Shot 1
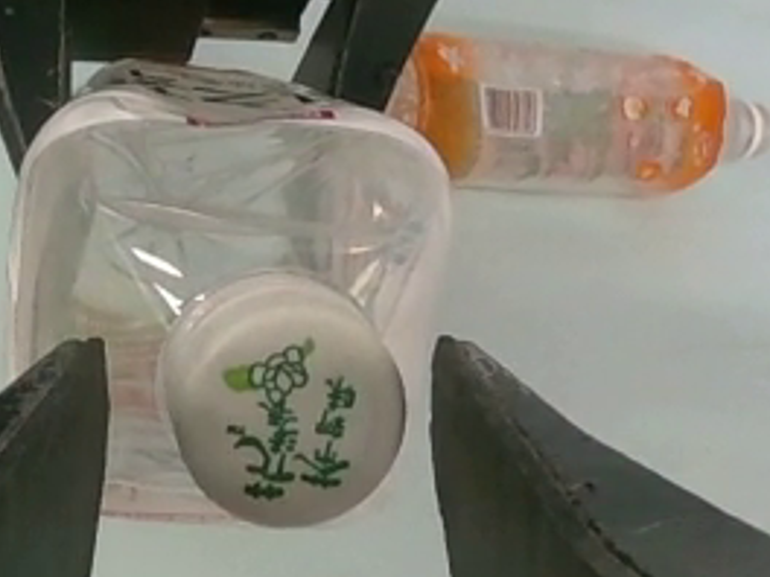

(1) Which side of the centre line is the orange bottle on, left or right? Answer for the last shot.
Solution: right
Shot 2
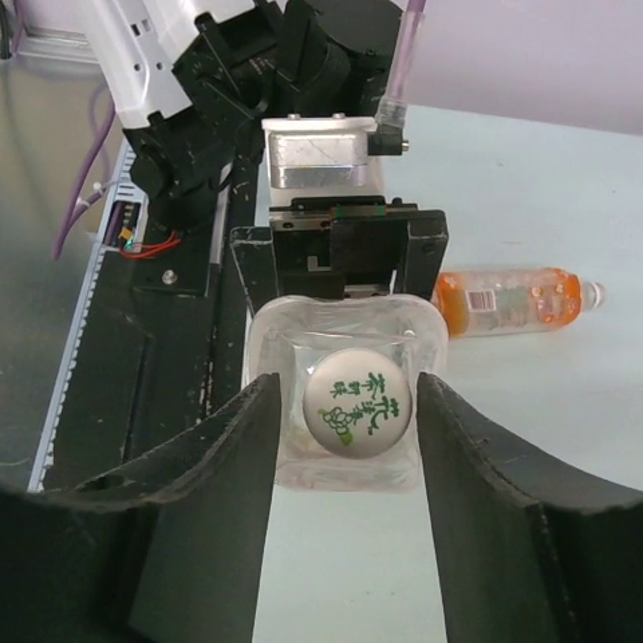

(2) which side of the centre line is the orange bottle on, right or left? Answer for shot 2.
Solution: right
